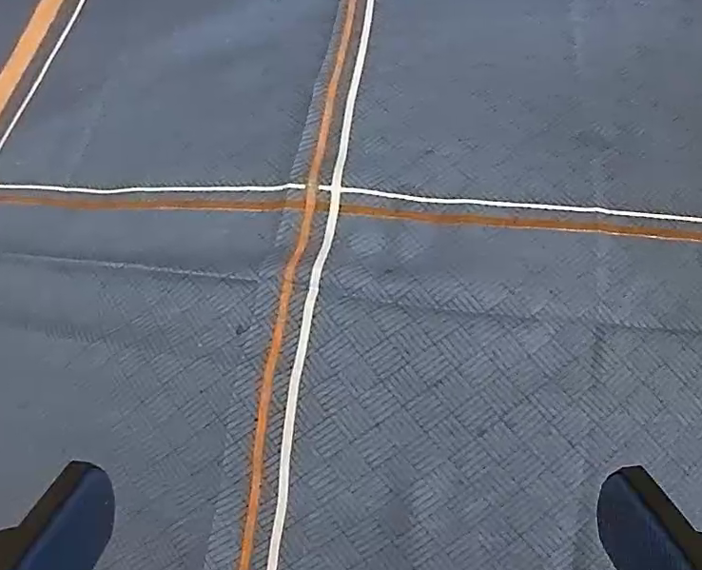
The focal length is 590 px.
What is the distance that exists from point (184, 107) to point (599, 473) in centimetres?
23.6

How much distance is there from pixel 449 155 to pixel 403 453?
0.379ft

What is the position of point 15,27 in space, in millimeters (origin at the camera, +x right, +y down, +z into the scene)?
(-239, -185, 339)

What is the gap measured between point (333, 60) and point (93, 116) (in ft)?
0.42

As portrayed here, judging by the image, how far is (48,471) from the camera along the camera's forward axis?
199 mm

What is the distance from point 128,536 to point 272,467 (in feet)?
0.20

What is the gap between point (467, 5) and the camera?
25.7 centimetres

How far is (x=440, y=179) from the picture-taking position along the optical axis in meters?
0.22

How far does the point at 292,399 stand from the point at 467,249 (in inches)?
3.19

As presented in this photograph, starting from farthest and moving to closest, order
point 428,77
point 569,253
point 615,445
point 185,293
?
point 428,77 > point 185,293 > point 569,253 > point 615,445

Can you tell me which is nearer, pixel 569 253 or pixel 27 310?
pixel 569 253

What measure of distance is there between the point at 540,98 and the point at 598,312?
96 millimetres

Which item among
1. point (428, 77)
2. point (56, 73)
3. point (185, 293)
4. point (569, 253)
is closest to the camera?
point (569, 253)

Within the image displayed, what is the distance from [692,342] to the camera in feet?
0.58

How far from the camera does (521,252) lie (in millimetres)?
203

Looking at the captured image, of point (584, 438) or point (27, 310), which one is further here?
point (27, 310)

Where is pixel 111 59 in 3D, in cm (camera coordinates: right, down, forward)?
(-13.4, -12.7, 29.3)

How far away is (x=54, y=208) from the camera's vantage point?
253 mm

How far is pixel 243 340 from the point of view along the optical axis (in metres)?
0.21

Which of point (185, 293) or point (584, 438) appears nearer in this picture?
point (584, 438)

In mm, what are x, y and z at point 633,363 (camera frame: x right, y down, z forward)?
(95, 26, 179)

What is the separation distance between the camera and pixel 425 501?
0.571ft

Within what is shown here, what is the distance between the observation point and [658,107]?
21.6cm
